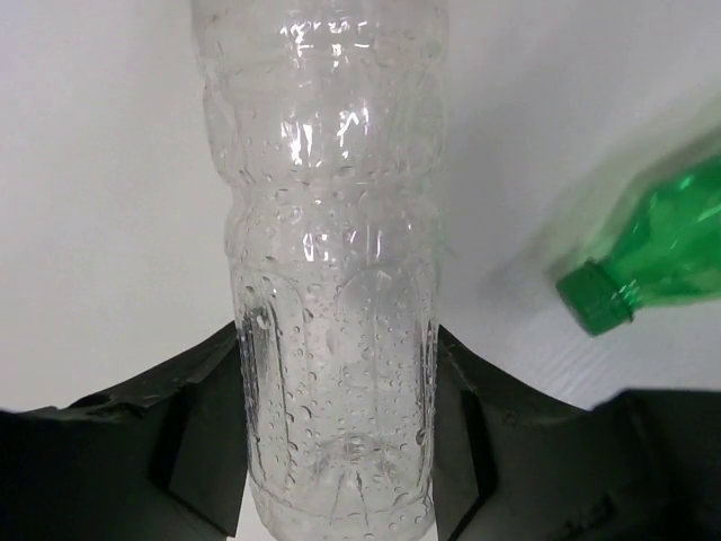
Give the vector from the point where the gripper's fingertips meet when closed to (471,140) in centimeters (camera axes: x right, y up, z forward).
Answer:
(6.1, 8.4, 7.0)

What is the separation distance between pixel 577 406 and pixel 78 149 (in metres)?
0.311

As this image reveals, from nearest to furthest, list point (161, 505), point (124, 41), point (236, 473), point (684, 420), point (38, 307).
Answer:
point (684, 420) → point (161, 505) → point (236, 473) → point (124, 41) → point (38, 307)

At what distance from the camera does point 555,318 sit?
0.228 metres

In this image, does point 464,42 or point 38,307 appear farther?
point 38,307

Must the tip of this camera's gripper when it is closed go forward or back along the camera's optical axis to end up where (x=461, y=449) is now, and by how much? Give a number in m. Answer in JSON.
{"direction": "back", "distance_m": 0.067}

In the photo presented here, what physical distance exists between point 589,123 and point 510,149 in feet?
0.125

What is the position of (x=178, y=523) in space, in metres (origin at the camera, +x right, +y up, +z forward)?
(-0.033, -0.046, 0.080)

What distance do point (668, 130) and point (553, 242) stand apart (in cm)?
7.3

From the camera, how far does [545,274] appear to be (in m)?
0.225

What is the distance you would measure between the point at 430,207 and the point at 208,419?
0.540ft

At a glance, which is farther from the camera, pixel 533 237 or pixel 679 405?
pixel 533 237

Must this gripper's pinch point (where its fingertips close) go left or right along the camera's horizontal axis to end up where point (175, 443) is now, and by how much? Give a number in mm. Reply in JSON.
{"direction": "left", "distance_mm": 26}

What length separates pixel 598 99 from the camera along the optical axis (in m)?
0.209

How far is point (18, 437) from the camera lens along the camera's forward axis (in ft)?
0.148

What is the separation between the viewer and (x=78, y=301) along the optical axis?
26.6 cm

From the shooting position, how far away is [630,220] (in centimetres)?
18.9

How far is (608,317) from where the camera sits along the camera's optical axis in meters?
0.186

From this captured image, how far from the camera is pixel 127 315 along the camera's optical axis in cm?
26.3

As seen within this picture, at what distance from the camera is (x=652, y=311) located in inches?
8.67

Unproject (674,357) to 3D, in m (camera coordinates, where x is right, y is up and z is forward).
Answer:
(0.159, -0.042, 0.222)

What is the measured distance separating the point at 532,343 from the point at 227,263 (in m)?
0.171

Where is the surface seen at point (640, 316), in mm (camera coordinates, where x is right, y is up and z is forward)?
(141, -21, 222)

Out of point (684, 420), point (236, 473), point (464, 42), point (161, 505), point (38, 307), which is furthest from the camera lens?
point (38, 307)

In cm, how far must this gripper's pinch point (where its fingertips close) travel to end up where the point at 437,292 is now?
9.7

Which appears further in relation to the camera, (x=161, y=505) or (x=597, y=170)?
(x=597, y=170)
